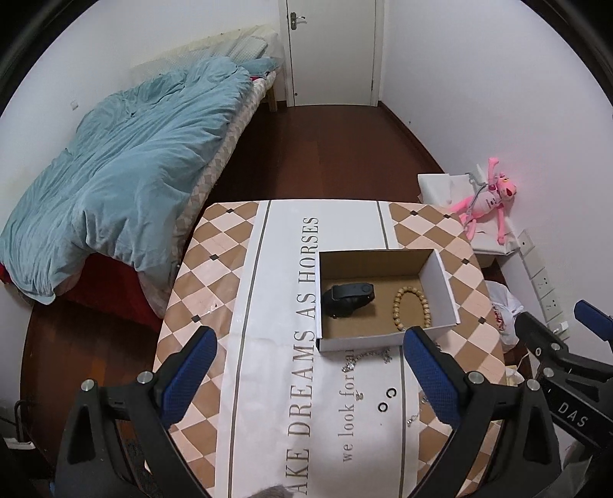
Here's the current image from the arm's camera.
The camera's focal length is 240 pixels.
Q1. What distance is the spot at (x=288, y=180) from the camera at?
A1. 1.26m

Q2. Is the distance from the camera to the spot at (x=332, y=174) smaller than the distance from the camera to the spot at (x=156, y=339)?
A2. no

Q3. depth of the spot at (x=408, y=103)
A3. 1.39m

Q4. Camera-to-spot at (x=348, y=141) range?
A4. 1.53m

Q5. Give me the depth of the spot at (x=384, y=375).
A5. 0.28m

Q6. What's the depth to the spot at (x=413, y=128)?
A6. 1.45m

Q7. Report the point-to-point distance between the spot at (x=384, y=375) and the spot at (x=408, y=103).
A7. 1.89m

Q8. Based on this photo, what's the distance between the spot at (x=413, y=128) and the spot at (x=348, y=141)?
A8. 0.53m

